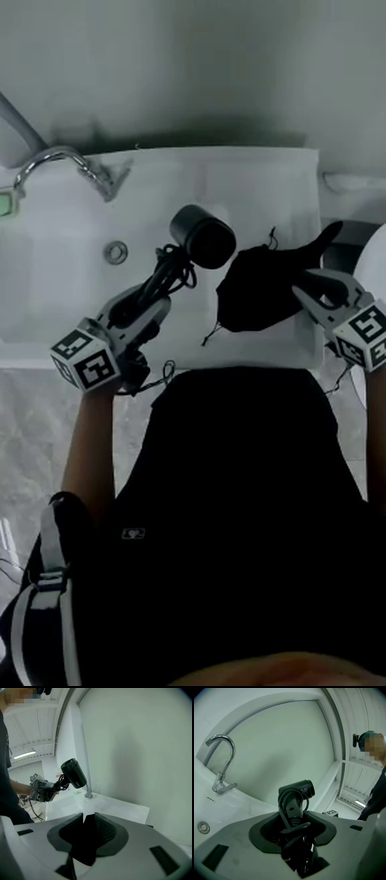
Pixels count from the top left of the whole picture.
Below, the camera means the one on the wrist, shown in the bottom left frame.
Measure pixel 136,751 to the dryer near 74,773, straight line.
44.0 cm
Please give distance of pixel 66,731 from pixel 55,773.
109.8 cm
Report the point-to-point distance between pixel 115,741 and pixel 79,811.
77.0 cm
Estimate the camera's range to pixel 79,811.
59.5 cm
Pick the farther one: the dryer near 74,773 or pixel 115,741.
Pixel 115,741
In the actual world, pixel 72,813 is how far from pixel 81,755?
74.8 cm
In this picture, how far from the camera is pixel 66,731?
79.3 cm
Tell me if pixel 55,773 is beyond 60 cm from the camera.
Yes
